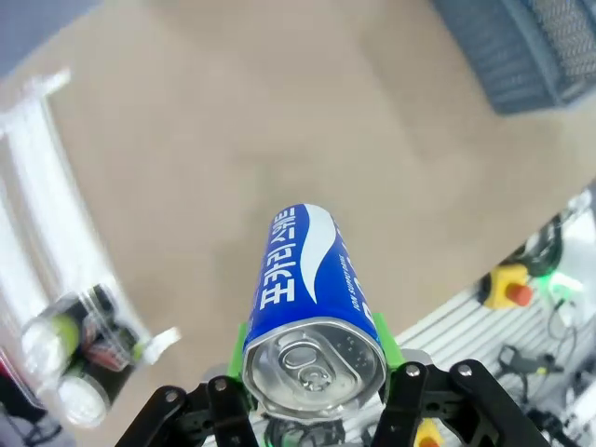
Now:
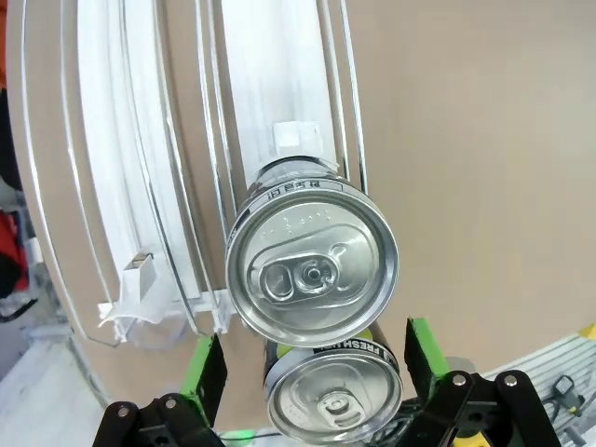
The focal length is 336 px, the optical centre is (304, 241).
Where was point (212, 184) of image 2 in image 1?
hidden
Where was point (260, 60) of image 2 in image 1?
[62, 239]
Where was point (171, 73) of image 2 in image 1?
[32, 259]
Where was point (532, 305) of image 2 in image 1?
hidden
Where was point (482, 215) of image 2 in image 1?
[227, 273]
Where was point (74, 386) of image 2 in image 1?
out of view
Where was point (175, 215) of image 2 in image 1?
hidden
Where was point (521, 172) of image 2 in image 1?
[246, 228]
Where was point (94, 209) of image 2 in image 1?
hidden
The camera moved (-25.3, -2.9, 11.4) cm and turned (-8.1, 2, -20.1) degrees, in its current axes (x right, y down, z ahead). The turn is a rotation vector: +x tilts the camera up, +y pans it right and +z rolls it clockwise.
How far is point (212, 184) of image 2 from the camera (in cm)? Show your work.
Match in image 1: hidden, so can't triangulate
Estimated depth ≈ 23.3 cm
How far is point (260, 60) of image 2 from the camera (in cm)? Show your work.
Match in image 1: (62, 239)
Lens distortion: too large to triangulate
Estimated depth ≈ 20.7 cm
